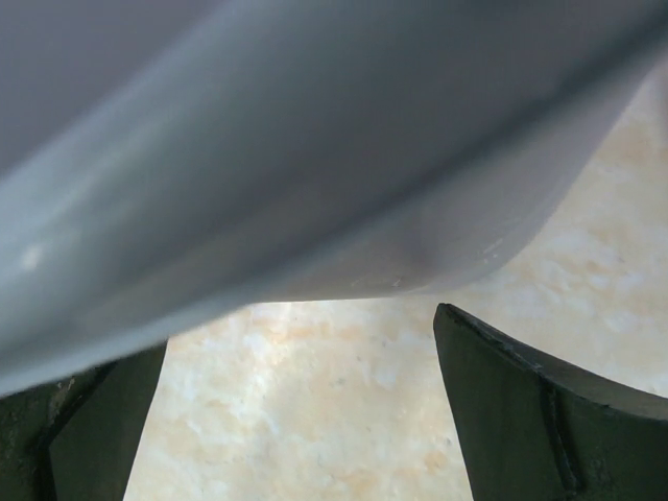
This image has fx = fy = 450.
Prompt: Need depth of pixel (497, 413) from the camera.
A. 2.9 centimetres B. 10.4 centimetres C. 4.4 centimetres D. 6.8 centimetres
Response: B

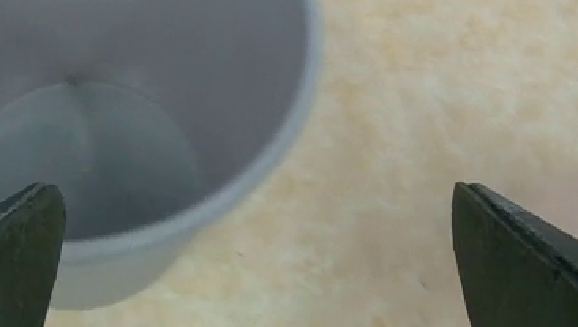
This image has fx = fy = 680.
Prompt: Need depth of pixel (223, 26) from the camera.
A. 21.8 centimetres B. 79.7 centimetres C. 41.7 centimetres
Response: C

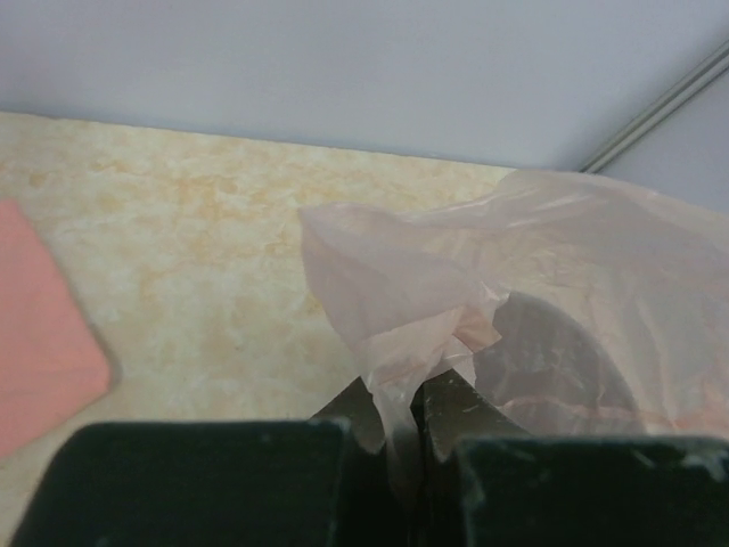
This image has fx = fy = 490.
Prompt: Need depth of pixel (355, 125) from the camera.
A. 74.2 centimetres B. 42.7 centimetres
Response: A

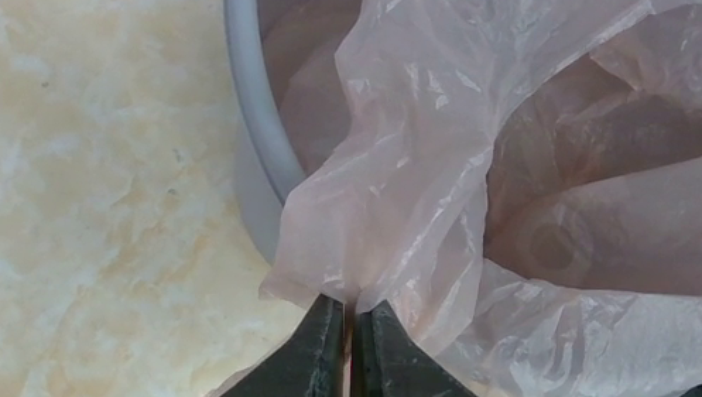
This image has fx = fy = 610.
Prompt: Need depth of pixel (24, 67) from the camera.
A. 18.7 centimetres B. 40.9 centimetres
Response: B

